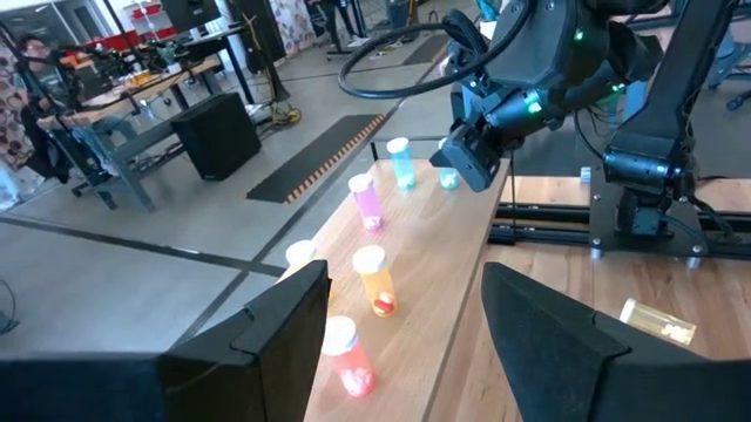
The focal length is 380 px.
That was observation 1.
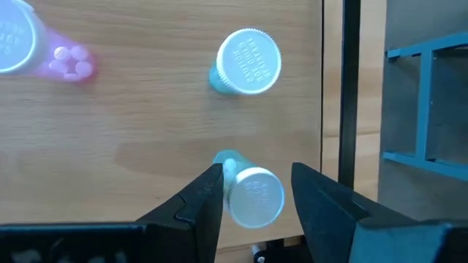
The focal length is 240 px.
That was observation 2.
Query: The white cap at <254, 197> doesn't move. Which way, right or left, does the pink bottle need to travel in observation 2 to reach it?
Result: Right.
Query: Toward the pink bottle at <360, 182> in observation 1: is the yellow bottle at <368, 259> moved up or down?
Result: Up.
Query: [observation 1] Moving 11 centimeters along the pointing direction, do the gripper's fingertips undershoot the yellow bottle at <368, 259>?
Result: Yep.
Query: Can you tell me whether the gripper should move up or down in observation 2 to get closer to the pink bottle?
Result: Up.
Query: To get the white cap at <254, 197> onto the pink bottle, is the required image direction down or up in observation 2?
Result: Up.
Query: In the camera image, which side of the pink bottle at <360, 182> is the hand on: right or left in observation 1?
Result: Right.
